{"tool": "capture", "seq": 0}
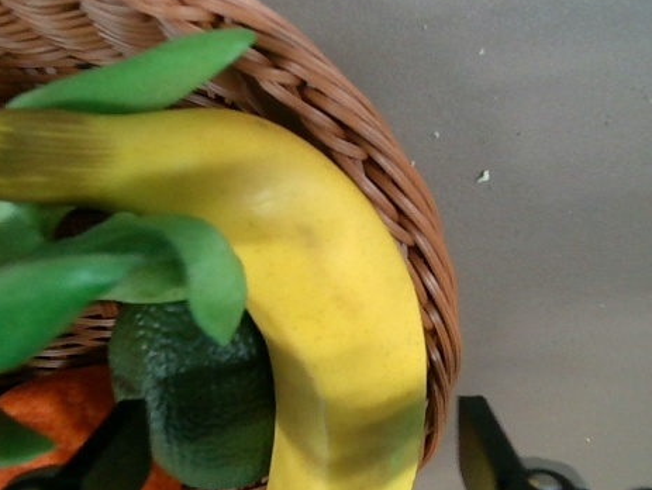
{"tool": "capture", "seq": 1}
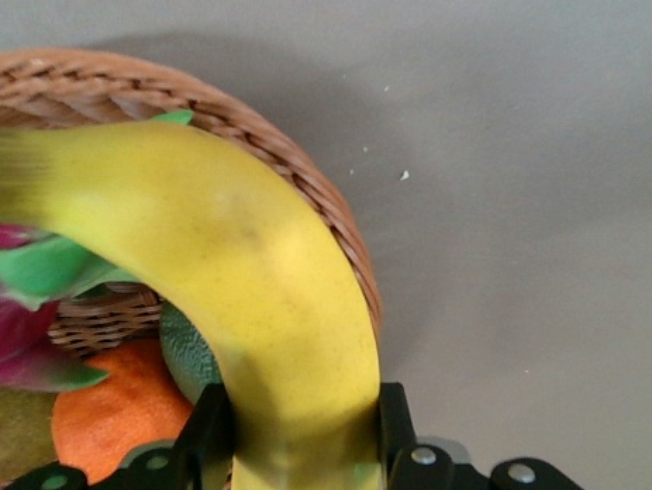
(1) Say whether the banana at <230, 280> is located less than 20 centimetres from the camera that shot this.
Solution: yep
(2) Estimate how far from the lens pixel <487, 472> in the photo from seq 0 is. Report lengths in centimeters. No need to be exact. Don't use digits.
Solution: twelve centimetres
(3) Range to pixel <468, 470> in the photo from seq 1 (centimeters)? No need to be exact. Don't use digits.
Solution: twelve centimetres
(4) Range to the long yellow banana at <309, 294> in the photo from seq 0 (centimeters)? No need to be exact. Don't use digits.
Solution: eleven centimetres
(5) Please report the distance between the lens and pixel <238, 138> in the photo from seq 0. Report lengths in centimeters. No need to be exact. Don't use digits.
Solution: eleven centimetres
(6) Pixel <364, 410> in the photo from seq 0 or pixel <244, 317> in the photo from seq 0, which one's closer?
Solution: pixel <364, 410> in the photo from seq 0
